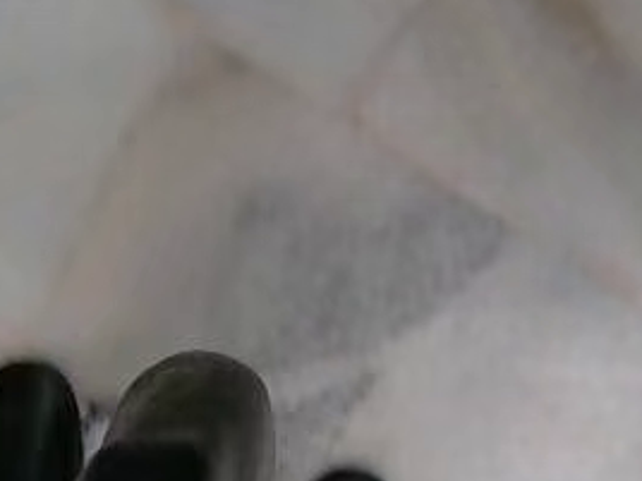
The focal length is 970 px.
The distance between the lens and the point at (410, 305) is 648 mm.
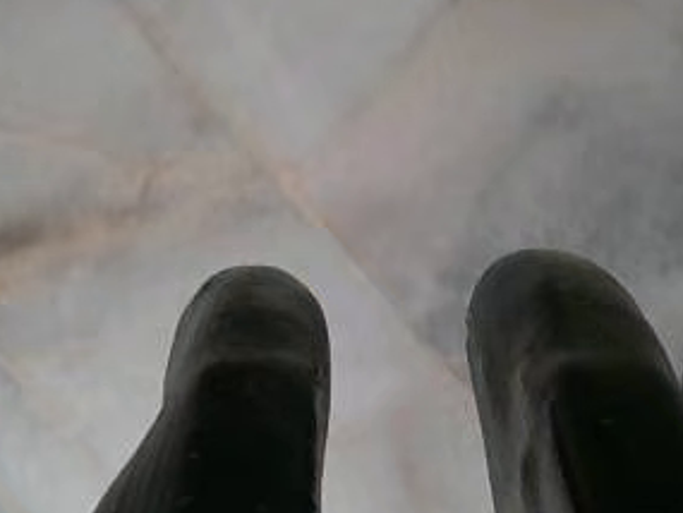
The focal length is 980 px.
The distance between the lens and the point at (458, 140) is 646 mm.
